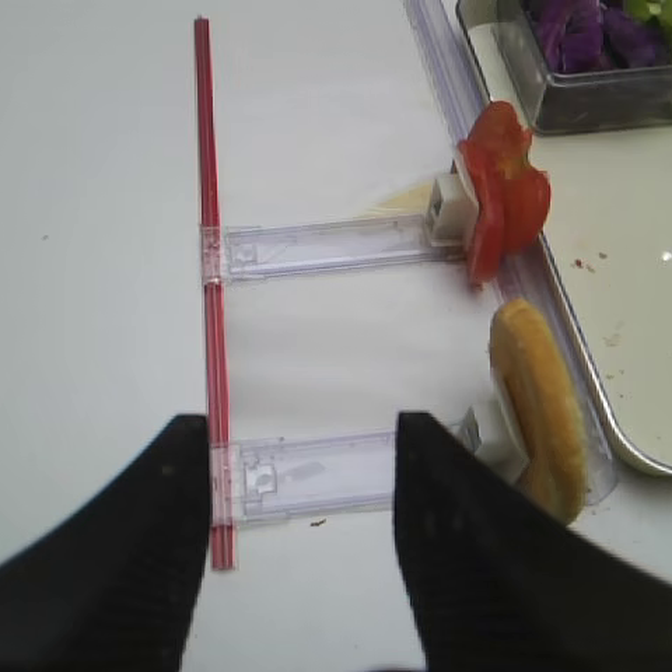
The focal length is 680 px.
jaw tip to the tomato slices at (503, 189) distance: 28.1 centimetres
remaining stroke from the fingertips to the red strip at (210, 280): 27.0 centimetres
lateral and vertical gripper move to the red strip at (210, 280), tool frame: 4.9 centimetres left, then 6.1 centimetres down
